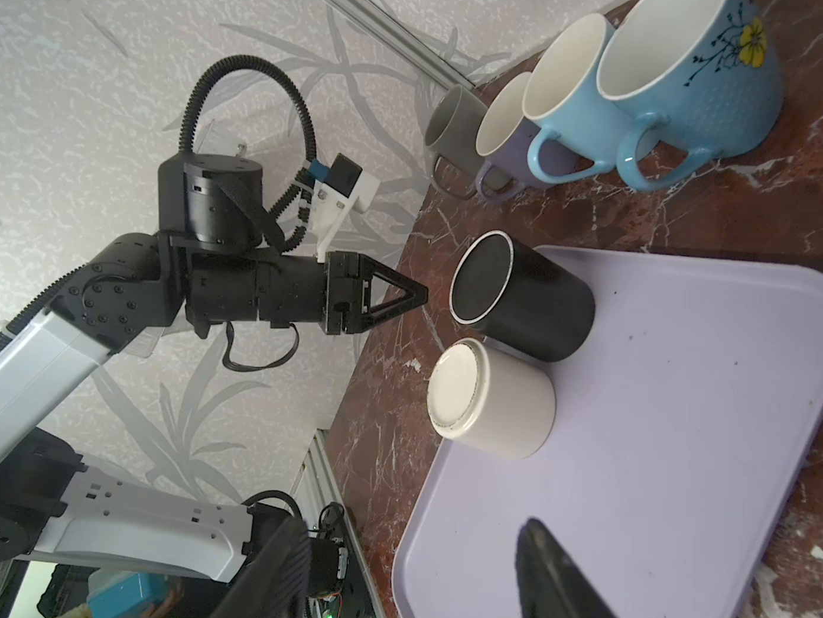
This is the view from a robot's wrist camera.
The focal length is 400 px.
Prompt: Sweeping a sheet leftward across the whole view, which ends up covered last: the flower-painted blue mug near x=690, y=61 or the black mug near x=517, y=297? Answer in JSON.
Response: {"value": "the black mug"}

Prompt: Suppose a toss meant for the flower-painted blue mug near x=690, y=61 hit the black mug near x=517, y=297 instead. Did it go wide to the right or left of the target, as seen by the camera? Answer in JSON.
Response: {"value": "left"}

